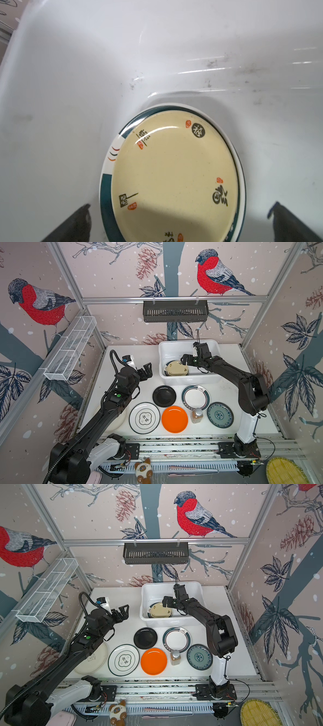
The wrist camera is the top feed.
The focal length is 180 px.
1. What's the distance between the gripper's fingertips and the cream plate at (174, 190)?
Something like 12.3 centimetres.
